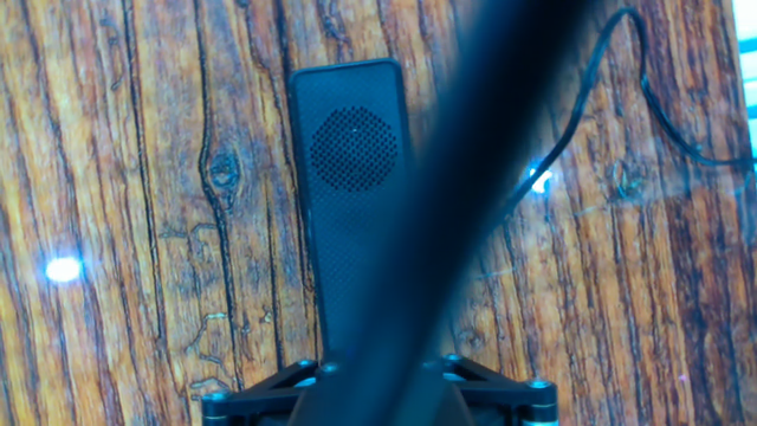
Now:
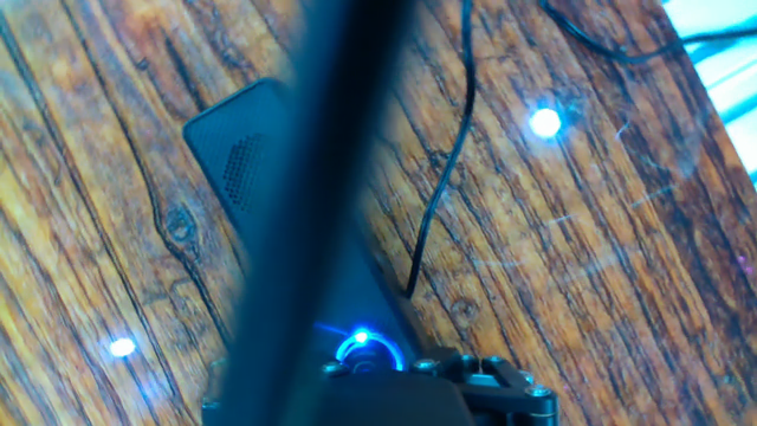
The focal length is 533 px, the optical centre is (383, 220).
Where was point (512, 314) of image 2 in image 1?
[515, 358]
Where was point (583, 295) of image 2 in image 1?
[587, 361]
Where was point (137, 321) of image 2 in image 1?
[147, 251]
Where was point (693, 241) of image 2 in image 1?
[702, 343]
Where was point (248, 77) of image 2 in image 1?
[342, 51]
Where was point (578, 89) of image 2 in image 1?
[646, 170]
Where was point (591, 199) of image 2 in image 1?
[624, 274]
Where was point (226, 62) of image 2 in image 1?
[326, 29]
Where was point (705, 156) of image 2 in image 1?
[738, 269]
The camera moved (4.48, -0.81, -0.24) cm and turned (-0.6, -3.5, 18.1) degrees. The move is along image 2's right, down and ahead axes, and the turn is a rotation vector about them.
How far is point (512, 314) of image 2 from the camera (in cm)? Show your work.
Same point in image 1: (515, 358)
Lens distortion: small
Without the rotation = (515, 358) rotated by (0.6, 3.5, -18.1) degrees = (586, 301)
Shift in x = 586 − 512 = 74 px
Pixels from centre = 586 − 383 = 203 px
Depth = (focal length × move right − pixels from centre × move ahead) / shift = (533 × 4.48 − 203 × (-0.24)) / 74 = (2387.84 − (-48.72)) / 74 = 2436.56 / 74 = 32.9 cm
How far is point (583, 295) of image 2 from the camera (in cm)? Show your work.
Same point in image 1: (587, 361)
Lens distortion: small
Without the rotation = (587, 361) rotated by (0.6, 3.5, -18.1) degrees = (658, 282)
Shift in x = 658 − 583 = 75 px
Pixels from centre = 658 − 383 = 275 px
Depth = (focal length × move right − pixels from centre × move ahead) / shift = (533 × 4.48 − 275 × (-0.24)) / 75 = (2387.84 − (-66)) / 75 = 2453.84 / 75 = 32.7 cm
